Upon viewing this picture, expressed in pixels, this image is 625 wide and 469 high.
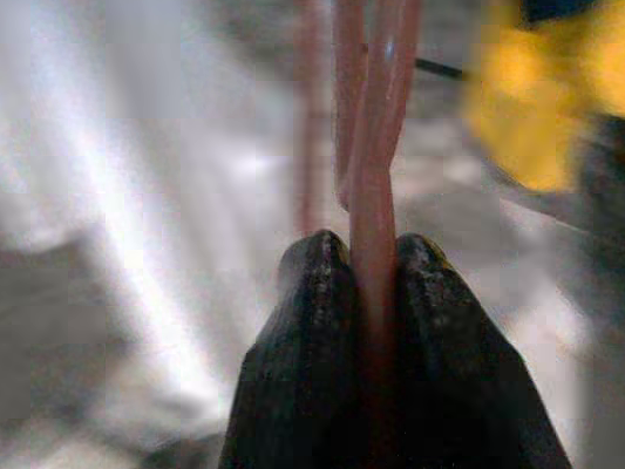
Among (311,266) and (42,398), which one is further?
(42,398)

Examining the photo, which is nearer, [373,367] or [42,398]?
[373,367]

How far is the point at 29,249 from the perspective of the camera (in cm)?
87.8

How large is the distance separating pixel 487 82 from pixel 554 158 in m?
0.176

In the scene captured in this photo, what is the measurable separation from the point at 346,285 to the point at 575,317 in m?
0.925

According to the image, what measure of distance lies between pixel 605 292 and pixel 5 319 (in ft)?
3.526

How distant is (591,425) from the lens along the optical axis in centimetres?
75.1

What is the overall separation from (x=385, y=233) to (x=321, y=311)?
0.019 metres

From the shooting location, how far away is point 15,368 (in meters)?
0.781

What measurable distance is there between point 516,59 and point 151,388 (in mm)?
791

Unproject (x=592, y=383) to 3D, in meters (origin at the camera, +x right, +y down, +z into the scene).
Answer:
(0.477, 0.254, 0.784)

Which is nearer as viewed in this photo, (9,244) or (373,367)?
(373,367)

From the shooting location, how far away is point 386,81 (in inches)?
2.90

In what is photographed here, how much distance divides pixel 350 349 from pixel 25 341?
89.2 cm

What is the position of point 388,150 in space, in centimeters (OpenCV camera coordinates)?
(1.2, -1.3, 7.7)

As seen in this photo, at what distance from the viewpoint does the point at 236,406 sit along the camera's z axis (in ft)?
0.195

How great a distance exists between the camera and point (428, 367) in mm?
60

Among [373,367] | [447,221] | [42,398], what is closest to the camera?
[373,367]

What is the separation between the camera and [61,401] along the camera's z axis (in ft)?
2.498

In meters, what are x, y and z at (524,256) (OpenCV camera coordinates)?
(0.420, 0.043, 0.923)

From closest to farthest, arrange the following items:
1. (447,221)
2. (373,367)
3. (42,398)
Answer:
(373,367), (42,398), (447,221)

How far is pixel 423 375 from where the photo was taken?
60 millimetres

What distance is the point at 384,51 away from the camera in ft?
0.239
